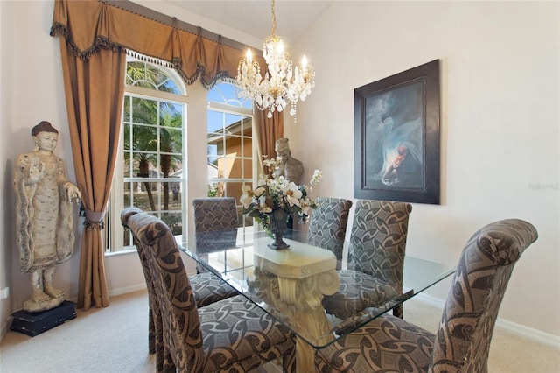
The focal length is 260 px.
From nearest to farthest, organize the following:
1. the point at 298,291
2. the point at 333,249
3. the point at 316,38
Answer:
1. the point at 298,291
2. the point at 333,249
3. the point at 316,38

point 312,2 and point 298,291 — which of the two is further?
point 312,2

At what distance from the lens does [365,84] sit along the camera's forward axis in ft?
10.5

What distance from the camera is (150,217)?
1.14m

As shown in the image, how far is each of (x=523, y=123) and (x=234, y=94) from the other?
3.40 meters

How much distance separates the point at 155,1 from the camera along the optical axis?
3107 millimetres

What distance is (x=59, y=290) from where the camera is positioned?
2455mm

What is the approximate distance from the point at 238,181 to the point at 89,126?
1981 mm

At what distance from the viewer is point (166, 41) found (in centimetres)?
308

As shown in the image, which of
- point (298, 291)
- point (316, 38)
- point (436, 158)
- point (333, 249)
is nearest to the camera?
point (298, 291)

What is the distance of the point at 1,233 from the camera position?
2172 mm

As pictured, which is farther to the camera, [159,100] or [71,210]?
[159,100]

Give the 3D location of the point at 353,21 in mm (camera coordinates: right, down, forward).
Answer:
(952, -2124, 3334)

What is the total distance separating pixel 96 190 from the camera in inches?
104

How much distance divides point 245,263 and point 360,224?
104cm

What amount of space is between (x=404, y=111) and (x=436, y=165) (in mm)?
685

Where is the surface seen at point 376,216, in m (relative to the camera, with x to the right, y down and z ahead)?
(0.78, 0.24, 2.10)

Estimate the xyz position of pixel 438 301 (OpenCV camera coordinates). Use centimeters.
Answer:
(162, 117, 264)

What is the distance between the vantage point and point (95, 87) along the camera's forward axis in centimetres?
266

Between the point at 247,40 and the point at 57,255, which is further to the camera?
the point at 247,40

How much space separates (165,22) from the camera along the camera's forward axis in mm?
3105

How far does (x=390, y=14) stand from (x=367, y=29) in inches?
12.2

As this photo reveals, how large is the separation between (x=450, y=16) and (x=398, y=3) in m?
0.63
